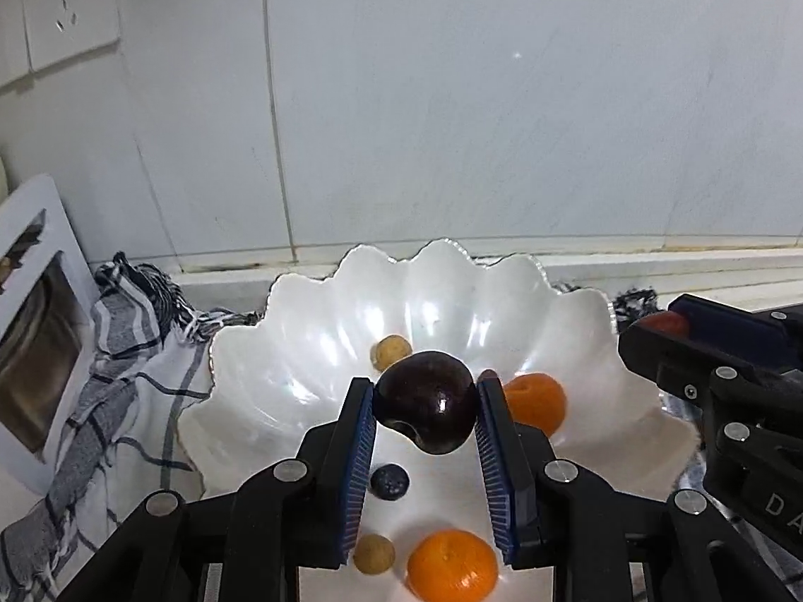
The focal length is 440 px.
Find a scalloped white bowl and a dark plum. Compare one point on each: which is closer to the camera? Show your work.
Scalloped white bowl: at (282, 374), depth ≈ 26.7 cm
Dark plum: at (427, 399), depth ≈ 10.7 cm
Comparison: 10.7 < 26.7
Closer to the camera: dark plum
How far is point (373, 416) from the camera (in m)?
0.113
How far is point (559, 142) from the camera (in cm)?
30.6
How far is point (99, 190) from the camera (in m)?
0.273
